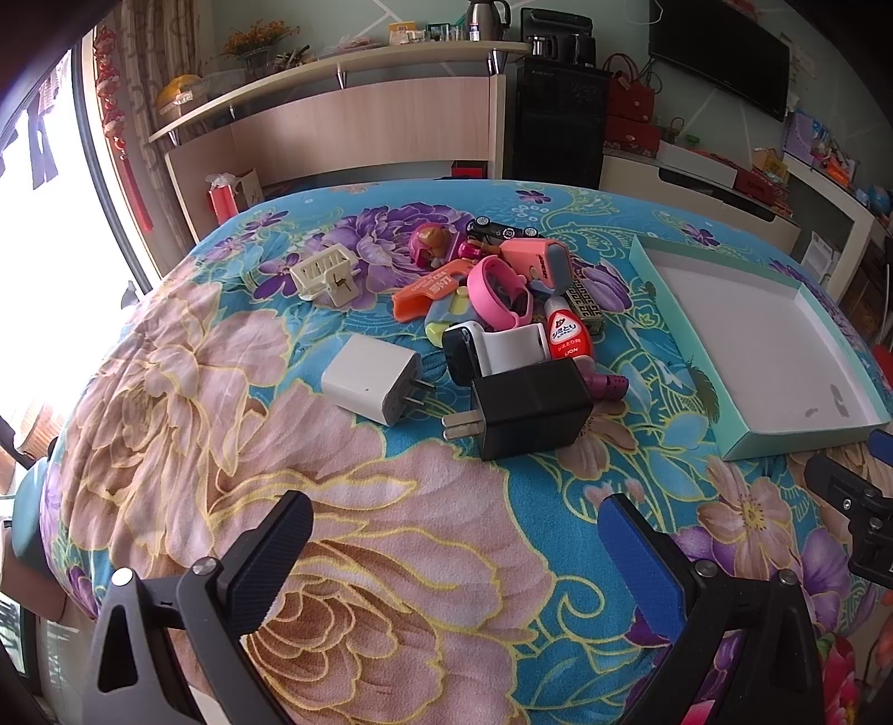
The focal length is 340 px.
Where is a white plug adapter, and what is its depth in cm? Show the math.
Location: (370, 384)
Edge pixels: (362, 416), (393, 344)
Apparent size = √((393 − 362)² + (416 − 344)²) = 78 px
Physical size ≈ 4.3 cm
Distance = focal length × physical size / apparent size = 340 × 4.3 / 78 = 18.7 cm
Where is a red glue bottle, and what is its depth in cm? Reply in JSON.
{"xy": [566, 335], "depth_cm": 20.0}
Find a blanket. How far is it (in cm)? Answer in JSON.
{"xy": [223, 418], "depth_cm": 18.6}
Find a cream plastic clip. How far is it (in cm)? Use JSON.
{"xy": [324, 272], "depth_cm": 24.6}
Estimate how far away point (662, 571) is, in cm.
6.4
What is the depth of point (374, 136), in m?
1.13
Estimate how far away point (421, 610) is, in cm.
12.4
